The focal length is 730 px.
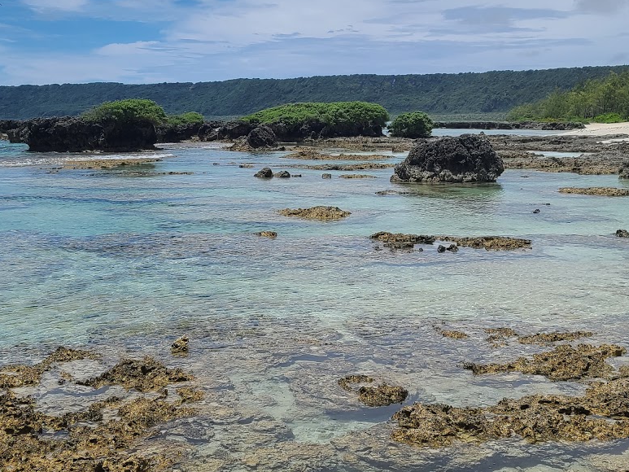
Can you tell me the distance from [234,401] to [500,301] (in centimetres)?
481

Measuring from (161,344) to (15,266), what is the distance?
5.91 m

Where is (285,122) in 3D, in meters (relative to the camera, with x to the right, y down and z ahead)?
(-2.96, -11.76, 74.73)

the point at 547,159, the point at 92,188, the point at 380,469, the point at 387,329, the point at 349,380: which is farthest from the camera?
the point at 547,159

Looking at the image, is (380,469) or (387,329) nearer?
(380,469)

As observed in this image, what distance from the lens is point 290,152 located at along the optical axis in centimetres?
5590

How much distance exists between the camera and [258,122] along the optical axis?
78.7 metres

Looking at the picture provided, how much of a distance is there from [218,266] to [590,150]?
3831 cm

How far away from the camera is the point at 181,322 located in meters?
9.56

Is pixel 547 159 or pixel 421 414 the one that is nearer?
pixel 421 414

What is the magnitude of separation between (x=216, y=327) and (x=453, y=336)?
2.91 metres

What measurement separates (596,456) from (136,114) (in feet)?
183

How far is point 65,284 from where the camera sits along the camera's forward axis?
1186 centimetres

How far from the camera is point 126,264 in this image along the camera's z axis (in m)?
13.4

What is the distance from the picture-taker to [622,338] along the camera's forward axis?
8.44m

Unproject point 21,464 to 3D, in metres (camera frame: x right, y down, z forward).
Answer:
(-2.11, 1.64, 5.58)

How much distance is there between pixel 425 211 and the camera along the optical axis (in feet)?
67.3

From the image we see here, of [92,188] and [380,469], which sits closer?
[380,469]

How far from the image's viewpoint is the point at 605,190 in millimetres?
23454

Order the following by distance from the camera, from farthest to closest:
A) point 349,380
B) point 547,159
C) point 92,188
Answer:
point 547,159
point 92,188
point 349,380

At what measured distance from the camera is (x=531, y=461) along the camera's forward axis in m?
5.45

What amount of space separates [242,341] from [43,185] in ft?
78.7

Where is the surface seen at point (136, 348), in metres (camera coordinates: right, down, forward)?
(-2.00, 1.25, 8.50)
